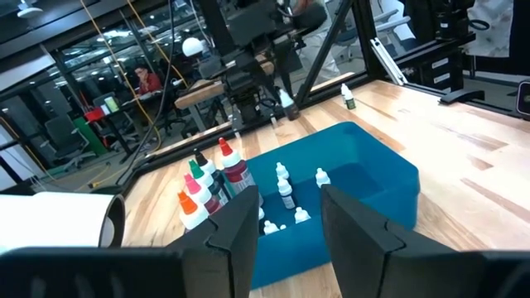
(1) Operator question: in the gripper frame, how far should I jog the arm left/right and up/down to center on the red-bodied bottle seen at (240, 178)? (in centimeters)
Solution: left by 4.9 and down by 11.4
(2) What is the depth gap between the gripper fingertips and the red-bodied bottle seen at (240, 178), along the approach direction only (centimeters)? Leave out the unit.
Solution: 25.5
